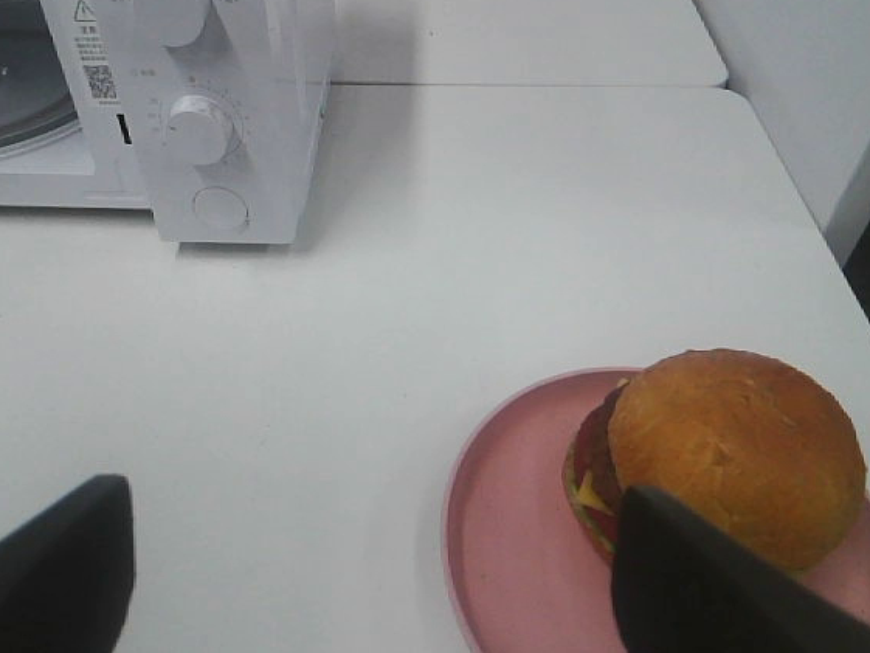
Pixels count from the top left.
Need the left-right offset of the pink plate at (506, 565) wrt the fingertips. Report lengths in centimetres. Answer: Right by 6.1 cm.
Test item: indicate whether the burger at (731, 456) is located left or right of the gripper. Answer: Right.
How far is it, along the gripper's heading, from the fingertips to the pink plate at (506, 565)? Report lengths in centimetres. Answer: 19.4 cm.
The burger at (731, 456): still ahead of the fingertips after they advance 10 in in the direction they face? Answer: No.
